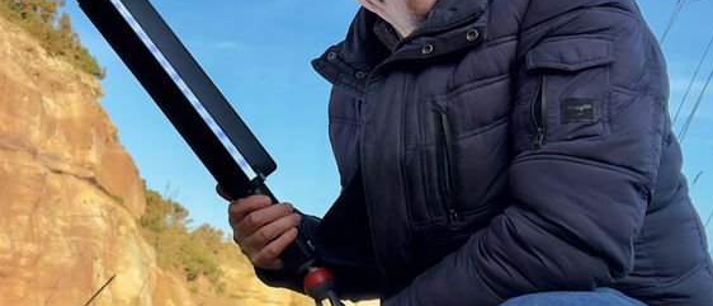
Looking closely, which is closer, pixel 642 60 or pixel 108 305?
pixel 642 60

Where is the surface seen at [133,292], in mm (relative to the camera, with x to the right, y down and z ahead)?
(-3506, 2192, 15214)

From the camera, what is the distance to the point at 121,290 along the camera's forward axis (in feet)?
49.1

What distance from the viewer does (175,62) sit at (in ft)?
6.64

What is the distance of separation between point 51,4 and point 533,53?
17163 millimetres

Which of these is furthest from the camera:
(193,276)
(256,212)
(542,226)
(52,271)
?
(193,276)

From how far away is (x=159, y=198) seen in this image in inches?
787

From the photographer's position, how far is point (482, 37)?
1705 millimetres

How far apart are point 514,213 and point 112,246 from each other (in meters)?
14.0

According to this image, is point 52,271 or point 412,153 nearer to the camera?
point 412,153

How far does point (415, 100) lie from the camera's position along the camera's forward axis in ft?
5.71

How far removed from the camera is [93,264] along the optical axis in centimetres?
1432

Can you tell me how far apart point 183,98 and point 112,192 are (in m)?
14.8

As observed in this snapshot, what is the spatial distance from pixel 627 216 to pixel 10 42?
14892 mm

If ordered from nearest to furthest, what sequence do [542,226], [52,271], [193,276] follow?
1. [542,226]
2. [52,271]
3. [193,276]

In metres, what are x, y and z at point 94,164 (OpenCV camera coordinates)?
(-4.30, 0.19, 15.72)

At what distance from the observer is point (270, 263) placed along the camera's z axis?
6.80 ft

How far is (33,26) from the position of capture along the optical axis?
16.8 metres

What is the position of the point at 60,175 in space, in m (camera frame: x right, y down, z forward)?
(-4.52, 0.35, 14.58)

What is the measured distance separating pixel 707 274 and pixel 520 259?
1.49ft

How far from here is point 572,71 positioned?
1.60m

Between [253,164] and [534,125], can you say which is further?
[253,164]

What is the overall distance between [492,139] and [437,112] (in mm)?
110
